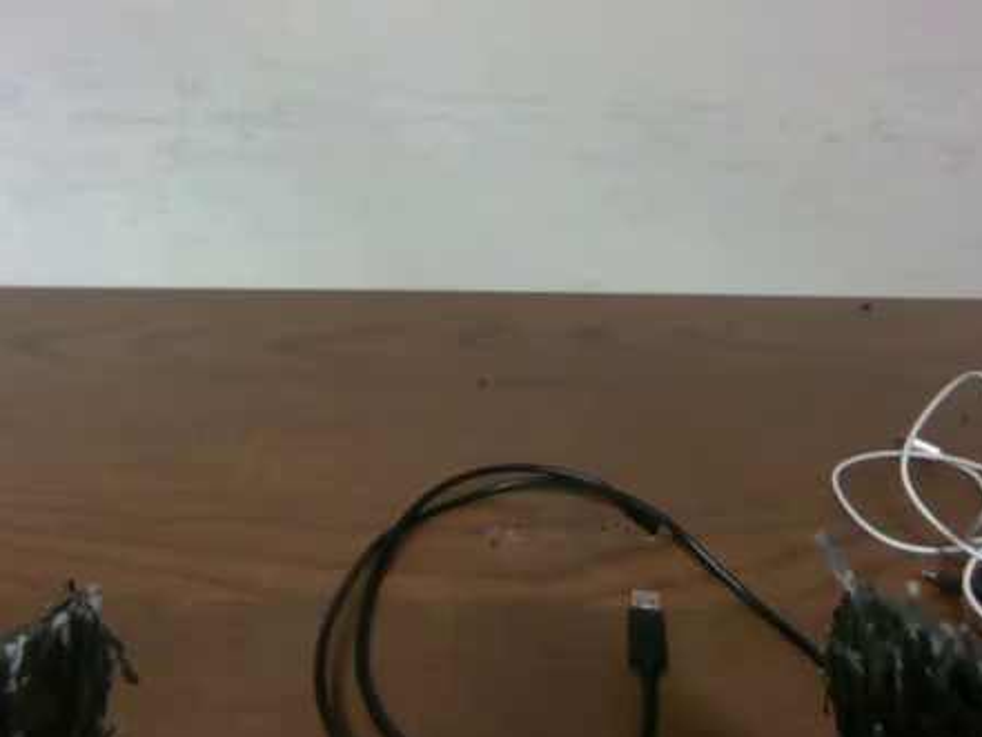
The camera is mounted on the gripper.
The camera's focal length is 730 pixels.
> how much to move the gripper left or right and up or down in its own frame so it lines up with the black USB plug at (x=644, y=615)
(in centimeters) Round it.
right 8 cm, then down 14 cm
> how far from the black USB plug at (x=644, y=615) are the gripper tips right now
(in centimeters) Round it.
24 cm
